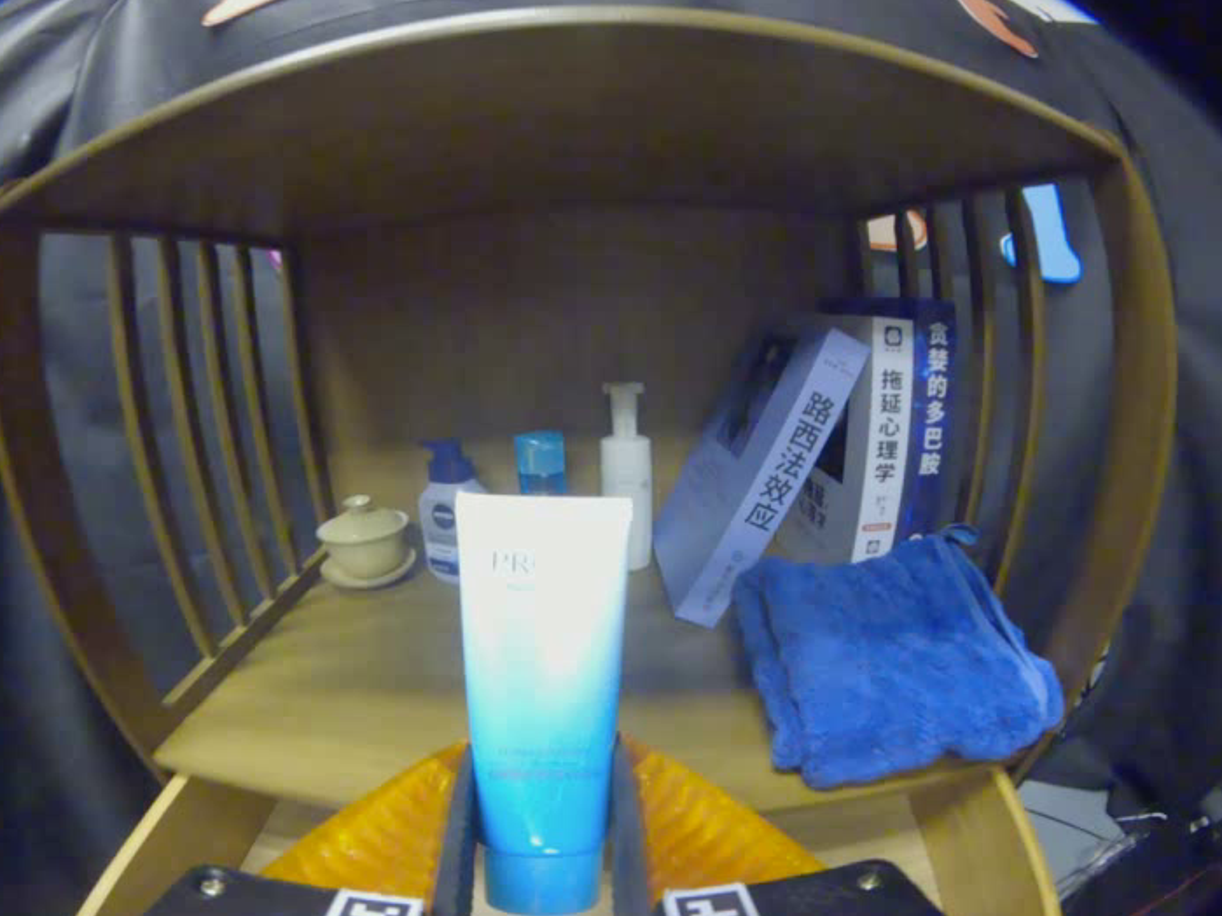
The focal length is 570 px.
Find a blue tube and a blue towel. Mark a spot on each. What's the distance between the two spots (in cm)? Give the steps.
Blue tube: pixel (539, 544), depth ≈ 12.2 cm
Blue towel: pixel (904, 679), depth ≈ 24.1 cm
Offset in the image plane ≈ 20.1 cm
Depth offset = 24.1 - 12.2 = 11.9 cm
Straight-line distance = √(offset in the image plane² + depth offset²) = √(20.1² + 11.9²) = 23.4 cm
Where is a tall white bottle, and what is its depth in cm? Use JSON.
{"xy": [624, 451], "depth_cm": 44.7}
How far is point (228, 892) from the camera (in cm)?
6.1
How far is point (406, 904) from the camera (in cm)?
6.7
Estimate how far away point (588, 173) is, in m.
0.337
